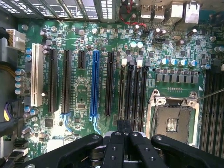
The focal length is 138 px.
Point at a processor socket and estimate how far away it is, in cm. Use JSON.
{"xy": [173, 122], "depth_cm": 20.1}
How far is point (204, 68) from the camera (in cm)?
19.4
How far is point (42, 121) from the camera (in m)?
0.20
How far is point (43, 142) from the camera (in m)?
0.20
